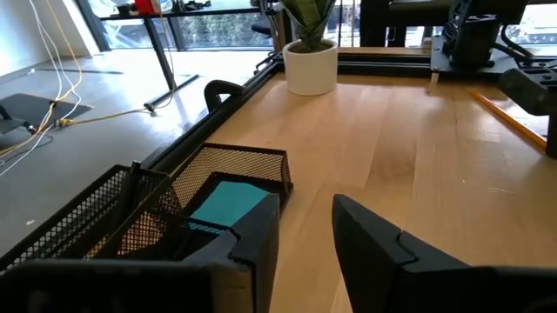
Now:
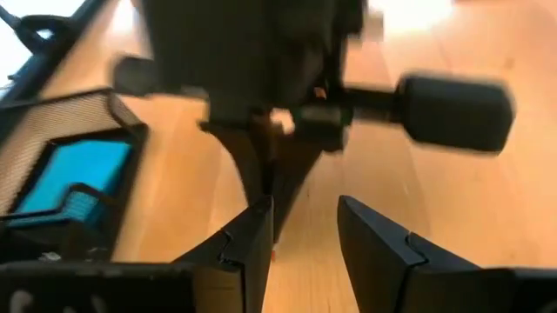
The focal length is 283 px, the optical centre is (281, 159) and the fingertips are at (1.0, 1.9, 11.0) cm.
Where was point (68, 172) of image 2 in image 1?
[224, 201]
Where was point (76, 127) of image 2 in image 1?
[240, 169]
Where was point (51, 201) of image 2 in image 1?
[209, 217]
